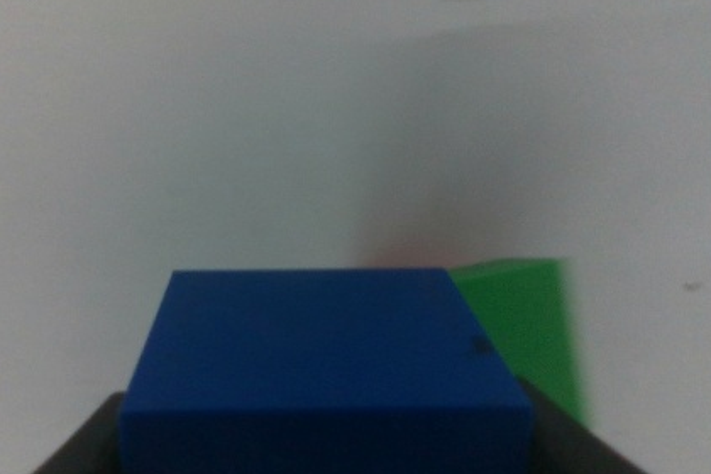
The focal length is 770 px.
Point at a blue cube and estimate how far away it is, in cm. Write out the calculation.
Location: (327, 415)
Edge pixels: (122, 409), (530, 409)
Size in pixels = 530 − 122 = 408 px
Actual size ≈ 5.5 cm
Depth = focal length × actual size / size in pixels = 770 × 5.5 / 408 = 10.4 cm
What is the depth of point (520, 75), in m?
0.320
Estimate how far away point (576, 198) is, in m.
0.322
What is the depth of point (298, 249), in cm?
31.2
